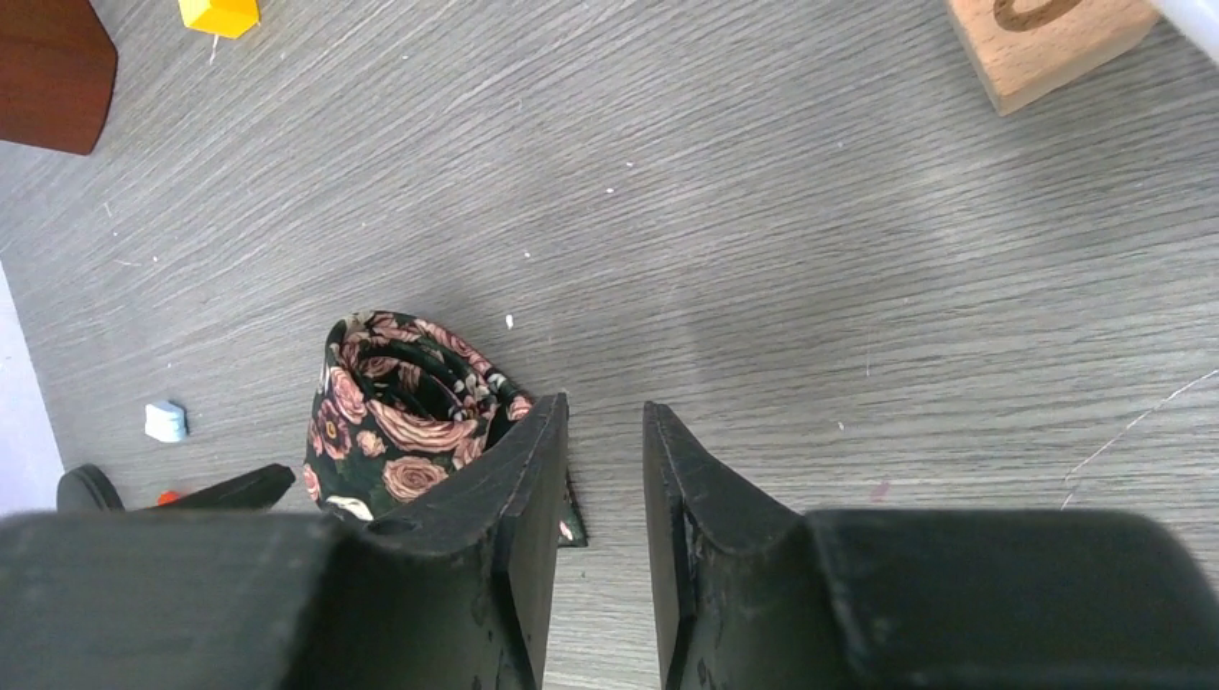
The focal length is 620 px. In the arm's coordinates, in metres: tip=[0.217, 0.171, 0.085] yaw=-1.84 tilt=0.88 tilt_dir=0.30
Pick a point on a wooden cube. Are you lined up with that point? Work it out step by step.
Wooden cube: pixel (1038, 42)
Going straight down, the gripper lands at: (724, 365)
Error right in the picture: about 0.080 m
Error up in the picture: about 0.082 m
Picture right, in the arm's axes = (cos(yaw), sin(yaw)) = (cos(-1.84), sin(-1.84)) = (-0.266, -0.964)
Picture up, in the arm's axes = (-sin(yaw), cos(yaw)) = (0.964, -0.266)
Move = error right * picture right + error up * picture up = 0.080 * (-0.266, -0.964) + 0.082 * (0.964, -0.266) = (0.058, -0.099) m
New position = tip + move = (0.217, 0.171) + (0.058, -0.099) = (0.275, 0.072) m
Distance to move = sqrt(0.058^2 + (-0.099)^2) = 0.115 m
Lined up (within 0.02 m)? 0.115 >= 0.02, so no
